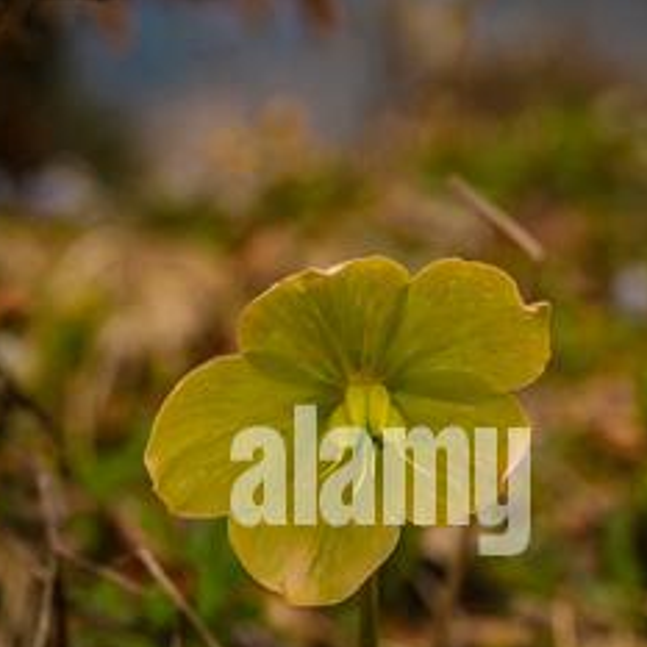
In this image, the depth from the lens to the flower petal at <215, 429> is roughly 24.1 cm.
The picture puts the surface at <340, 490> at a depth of 24.2 cm.
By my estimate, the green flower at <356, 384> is 24.3 cm from the camera.
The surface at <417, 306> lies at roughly 23.7 cm from the camera.
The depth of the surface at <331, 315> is 23.7 cm.
